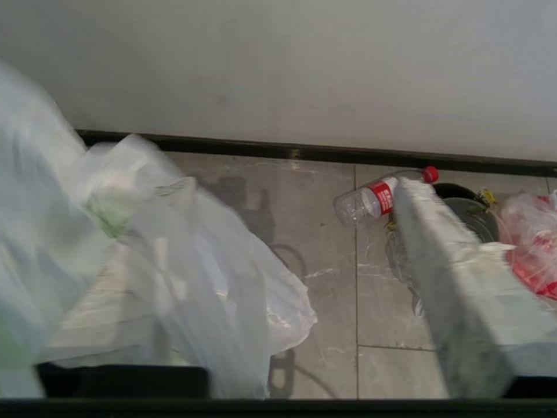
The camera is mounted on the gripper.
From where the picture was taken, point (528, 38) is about 0.490 metres away.
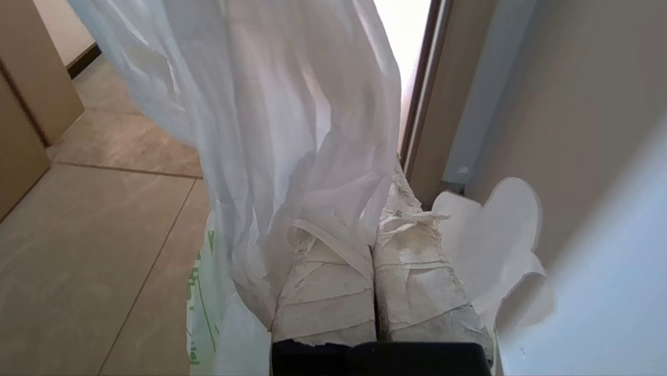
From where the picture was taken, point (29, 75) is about 0.979 metres away.
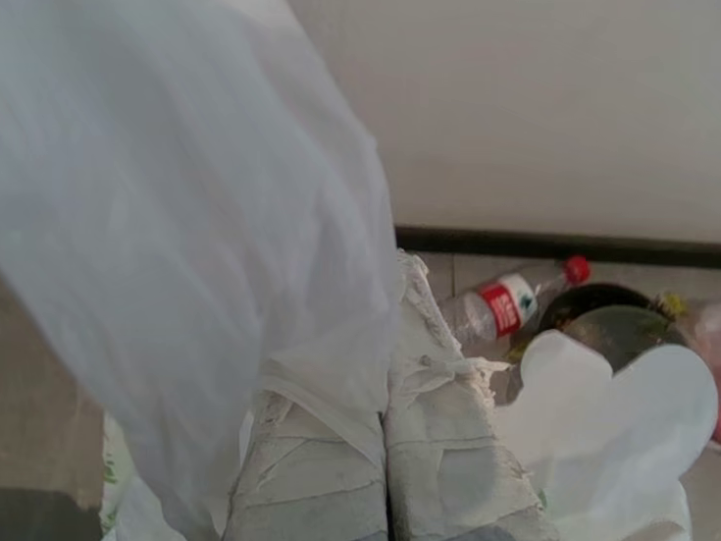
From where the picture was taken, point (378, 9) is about 0.508 metres away.
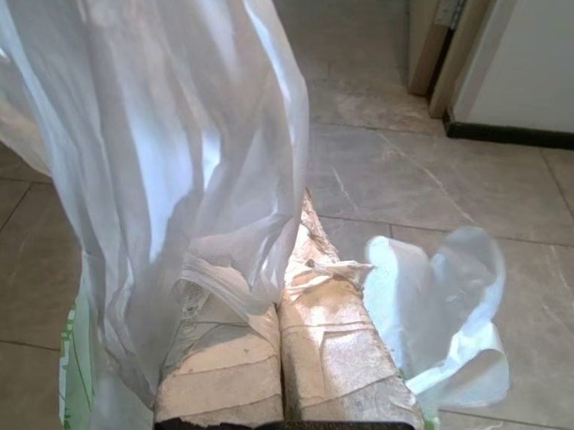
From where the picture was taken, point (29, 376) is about 0.732 metres away.
